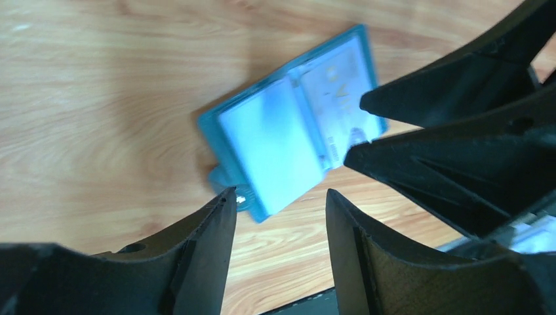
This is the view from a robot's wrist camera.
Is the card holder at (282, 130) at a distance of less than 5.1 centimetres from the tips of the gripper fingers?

No

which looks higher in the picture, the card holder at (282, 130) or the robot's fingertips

The card holder at (282, 130)

